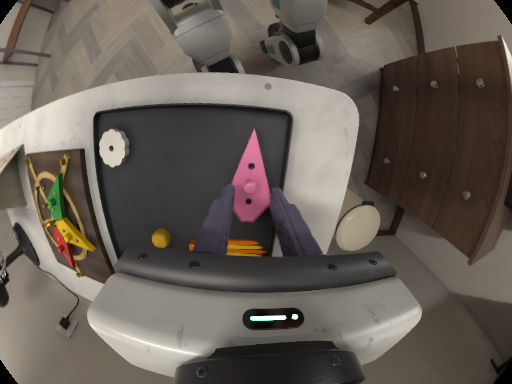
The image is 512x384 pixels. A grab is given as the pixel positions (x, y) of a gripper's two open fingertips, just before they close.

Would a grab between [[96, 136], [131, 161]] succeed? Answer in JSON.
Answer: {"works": false, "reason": "blocked"}

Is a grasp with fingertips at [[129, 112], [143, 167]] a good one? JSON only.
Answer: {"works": false, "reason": "misses"}

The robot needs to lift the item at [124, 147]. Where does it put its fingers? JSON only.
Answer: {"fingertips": [[111, 122], [119, 171]]}

